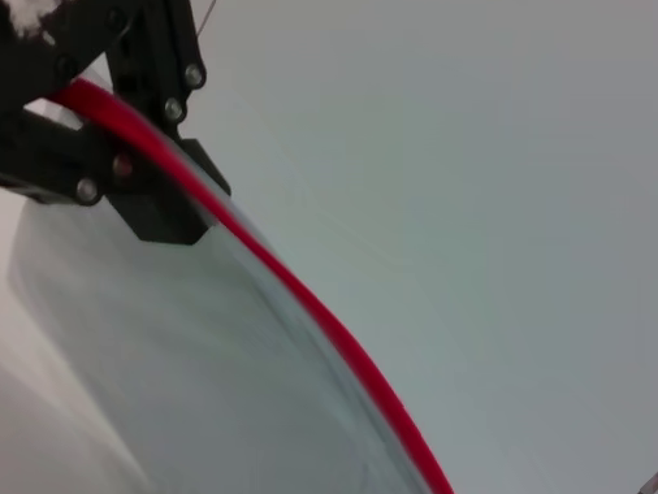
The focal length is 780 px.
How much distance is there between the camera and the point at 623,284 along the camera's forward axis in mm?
307

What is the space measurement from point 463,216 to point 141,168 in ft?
0.793

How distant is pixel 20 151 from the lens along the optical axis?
0.340 feet

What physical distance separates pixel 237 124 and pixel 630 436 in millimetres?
249

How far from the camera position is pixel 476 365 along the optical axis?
0.331m

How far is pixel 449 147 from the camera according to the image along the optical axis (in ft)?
1.151

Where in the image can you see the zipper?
[343, 338]

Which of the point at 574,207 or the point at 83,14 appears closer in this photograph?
the point at 83,14

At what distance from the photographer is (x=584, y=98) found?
12.70 inches

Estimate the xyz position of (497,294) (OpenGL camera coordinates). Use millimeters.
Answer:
(71, -20, -331)

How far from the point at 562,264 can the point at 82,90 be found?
24.8 centimetres

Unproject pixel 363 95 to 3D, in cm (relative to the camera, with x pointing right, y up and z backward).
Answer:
(1.7, 7.3, -38.1)

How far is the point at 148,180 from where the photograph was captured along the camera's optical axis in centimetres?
11.9

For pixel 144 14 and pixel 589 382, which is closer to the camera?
pixel 144 14

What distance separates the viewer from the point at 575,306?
314 mm

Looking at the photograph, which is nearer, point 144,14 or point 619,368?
point 144,14

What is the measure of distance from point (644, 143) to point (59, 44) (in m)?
0.261

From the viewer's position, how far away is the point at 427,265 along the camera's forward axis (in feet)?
1.148
